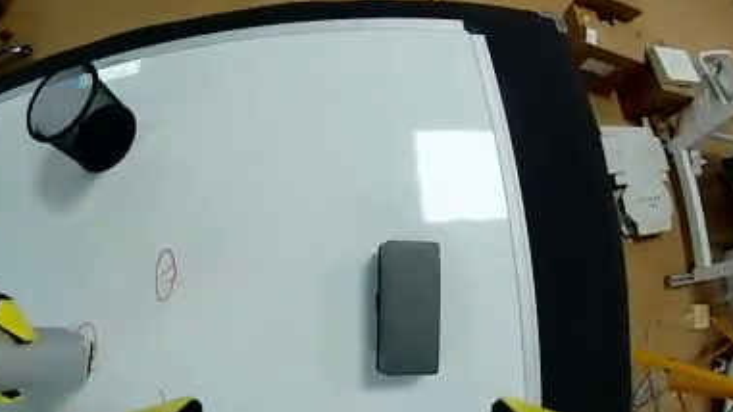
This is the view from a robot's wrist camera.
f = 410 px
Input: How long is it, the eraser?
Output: approximately 109 millimeters
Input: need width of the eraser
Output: approximately 53 millimeters
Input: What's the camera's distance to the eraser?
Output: approximately 322 millimeters
